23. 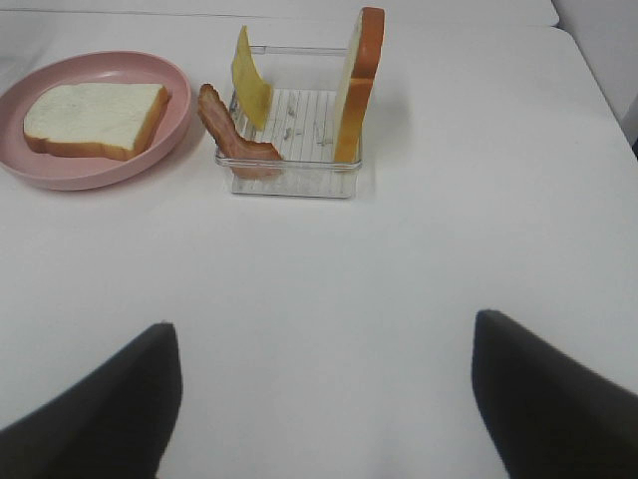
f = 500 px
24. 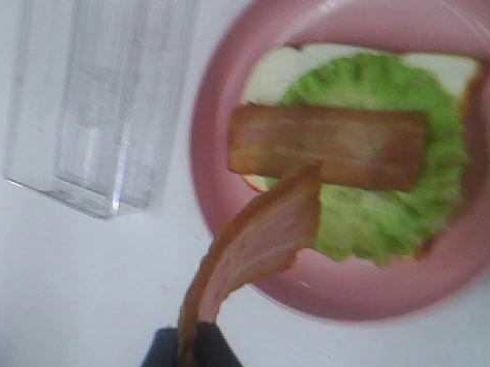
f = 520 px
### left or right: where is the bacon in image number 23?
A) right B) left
B

